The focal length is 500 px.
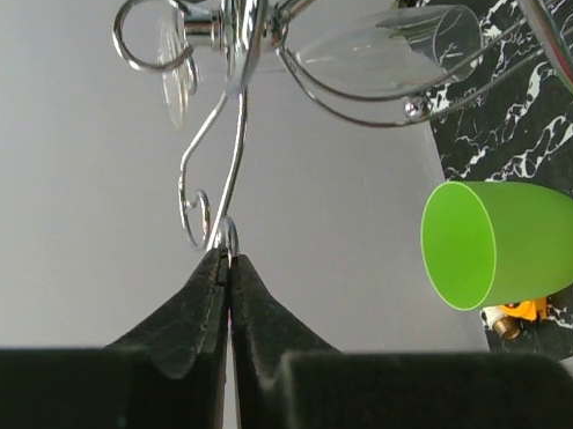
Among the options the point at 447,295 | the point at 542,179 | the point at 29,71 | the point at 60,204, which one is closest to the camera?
the point at 447,295

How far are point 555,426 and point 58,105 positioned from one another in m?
0.630

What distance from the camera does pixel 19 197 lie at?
53.1 centimetres

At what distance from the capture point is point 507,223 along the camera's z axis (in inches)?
12.02

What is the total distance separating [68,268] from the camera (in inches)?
20.47

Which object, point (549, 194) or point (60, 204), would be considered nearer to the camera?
point (549, 194)

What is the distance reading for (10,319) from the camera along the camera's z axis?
49.1cm

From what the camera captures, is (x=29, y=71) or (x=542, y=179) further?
(x=29, y=71)

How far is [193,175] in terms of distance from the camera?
1.917ft

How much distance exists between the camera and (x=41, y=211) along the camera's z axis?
53.2 cm

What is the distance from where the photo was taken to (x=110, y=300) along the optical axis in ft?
1.705

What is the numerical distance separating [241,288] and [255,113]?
539mm

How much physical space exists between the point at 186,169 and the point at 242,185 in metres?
0.069

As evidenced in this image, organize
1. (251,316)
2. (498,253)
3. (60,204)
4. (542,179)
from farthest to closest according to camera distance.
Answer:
(60,204) → (542,179) → (498,253) → (251,316)

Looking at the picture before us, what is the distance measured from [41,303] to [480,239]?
0.422 m

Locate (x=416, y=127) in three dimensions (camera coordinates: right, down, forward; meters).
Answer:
(0.168, -0.114, 0.672)

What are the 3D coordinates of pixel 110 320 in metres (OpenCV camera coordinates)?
(-0.185, 0.112, 0.514)

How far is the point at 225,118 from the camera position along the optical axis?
24.16 inches

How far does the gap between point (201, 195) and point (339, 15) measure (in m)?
0.340

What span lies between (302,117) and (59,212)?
0.316 meters

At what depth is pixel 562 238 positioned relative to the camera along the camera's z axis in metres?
0.317

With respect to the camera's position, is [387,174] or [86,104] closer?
[86,104]

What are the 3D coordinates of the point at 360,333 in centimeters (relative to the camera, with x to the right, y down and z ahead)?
(8.0, 13.1, 56.5)
